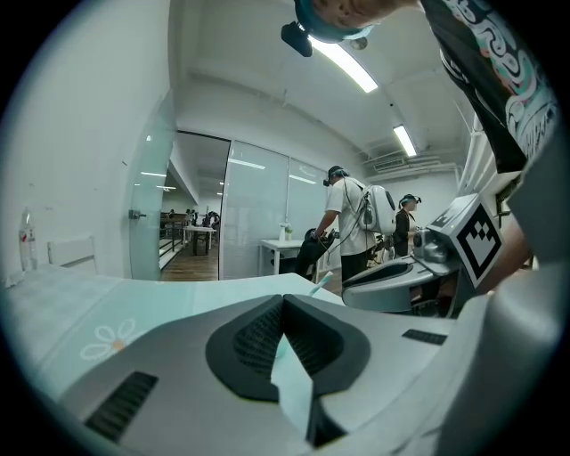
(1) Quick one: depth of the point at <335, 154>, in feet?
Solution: roughly 10.2 ft
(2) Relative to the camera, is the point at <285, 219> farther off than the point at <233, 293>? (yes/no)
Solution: yes
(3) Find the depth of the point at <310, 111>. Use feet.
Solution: roughly 7.2 ft
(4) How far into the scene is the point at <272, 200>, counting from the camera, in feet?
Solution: roughly 7.4 ft
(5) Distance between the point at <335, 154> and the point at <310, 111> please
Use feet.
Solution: roughly 4.3 ft
